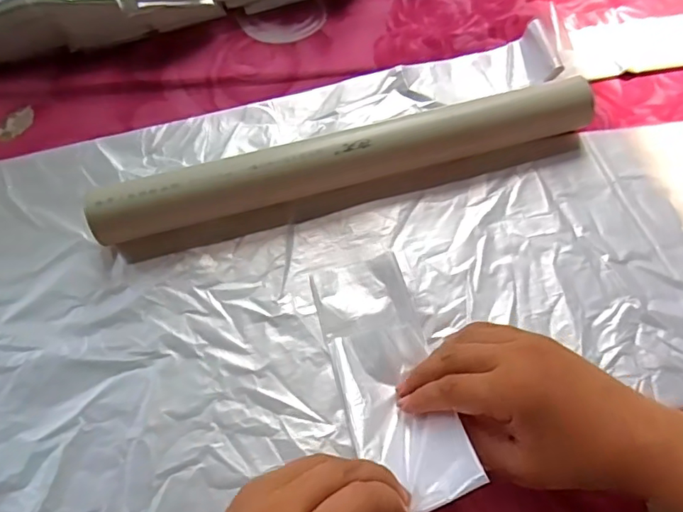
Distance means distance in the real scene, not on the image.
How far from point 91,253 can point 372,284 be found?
0.647 ft

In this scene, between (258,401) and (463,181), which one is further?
(463,181)

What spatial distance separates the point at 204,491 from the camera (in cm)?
30.3

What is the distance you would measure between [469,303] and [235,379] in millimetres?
159

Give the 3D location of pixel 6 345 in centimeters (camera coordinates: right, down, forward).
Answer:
(-21.8, 5.8, 34.2)

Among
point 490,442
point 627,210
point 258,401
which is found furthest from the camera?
point 627,210

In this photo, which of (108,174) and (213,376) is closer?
(213,376)

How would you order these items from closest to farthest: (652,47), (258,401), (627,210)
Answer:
(258,401) → (627,210) → (652,47)

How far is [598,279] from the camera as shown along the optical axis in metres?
0.347

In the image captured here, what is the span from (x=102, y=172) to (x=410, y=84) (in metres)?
0.246

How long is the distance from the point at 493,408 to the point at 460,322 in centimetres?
8.5

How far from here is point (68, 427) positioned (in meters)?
0.322

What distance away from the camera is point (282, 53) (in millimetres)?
444

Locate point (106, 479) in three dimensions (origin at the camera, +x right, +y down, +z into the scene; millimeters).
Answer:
(-137, 131, 307)

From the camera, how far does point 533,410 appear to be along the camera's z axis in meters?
0.255

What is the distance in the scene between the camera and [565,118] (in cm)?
37.6

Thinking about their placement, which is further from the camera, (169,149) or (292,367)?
(169,149)

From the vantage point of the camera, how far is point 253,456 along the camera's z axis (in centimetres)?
31.1

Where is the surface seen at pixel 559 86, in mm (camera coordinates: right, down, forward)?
(156, -121, 373)

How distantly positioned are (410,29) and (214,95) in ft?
0.574

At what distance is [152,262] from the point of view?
367 millimetres

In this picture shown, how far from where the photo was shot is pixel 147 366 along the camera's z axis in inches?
13.14

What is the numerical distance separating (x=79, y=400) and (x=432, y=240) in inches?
9.87
